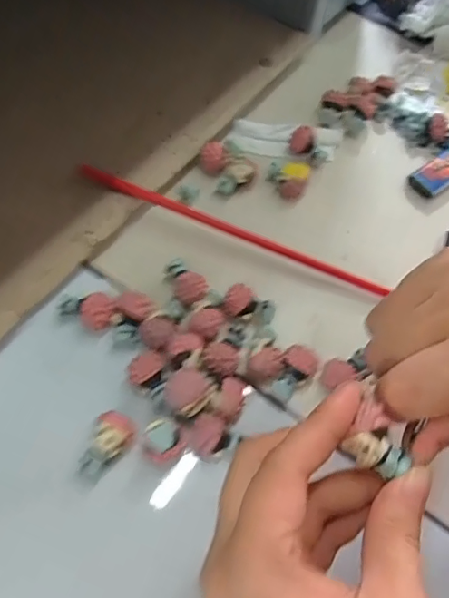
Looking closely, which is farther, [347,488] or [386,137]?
[386,137]

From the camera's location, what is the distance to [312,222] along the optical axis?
34.1 cm

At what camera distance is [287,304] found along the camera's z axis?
12.49 inches

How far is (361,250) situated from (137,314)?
151 mm

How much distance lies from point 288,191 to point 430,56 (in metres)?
0.197

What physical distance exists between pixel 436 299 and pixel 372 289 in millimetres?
116

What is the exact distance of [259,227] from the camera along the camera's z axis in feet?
1.114

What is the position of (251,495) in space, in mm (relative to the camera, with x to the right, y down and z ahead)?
(8, 58, 160)

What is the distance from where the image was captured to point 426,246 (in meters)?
0.333

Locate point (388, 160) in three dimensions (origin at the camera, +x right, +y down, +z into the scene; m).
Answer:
(0.121, -0.102, 0.373)

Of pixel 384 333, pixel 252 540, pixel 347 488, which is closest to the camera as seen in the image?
pixel 252 540

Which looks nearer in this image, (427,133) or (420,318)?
(420,318)

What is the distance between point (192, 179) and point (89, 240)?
8.0 cm

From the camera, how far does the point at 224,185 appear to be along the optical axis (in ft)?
1.105

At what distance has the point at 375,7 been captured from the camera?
45.6cm

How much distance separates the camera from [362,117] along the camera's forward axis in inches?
14.88

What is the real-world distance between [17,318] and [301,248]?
0.572ft

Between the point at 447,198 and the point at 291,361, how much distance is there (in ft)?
0.566

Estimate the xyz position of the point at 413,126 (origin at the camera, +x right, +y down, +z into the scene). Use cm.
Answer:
(14.2, -13.0, 37.9)

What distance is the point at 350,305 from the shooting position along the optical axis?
311mm

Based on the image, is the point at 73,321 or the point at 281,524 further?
the point at 73,321

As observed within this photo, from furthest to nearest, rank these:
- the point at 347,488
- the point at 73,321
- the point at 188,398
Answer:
the point at 73,321 > the point at 188,398 > the point at 347,488

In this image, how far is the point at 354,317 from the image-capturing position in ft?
1.009
